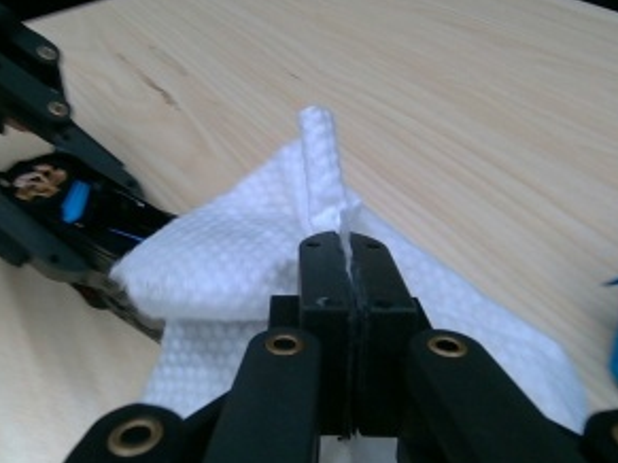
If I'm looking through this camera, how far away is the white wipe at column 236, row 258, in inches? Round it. Close to 4 in.
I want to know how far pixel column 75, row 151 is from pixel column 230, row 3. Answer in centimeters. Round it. I get 31 cm.
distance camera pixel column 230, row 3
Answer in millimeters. 409 mm, roughly.
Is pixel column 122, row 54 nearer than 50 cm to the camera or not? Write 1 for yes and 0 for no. 1
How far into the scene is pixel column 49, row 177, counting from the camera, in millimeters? It's 155 mm away.
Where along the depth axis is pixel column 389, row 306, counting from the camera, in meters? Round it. That's 0.07 m.
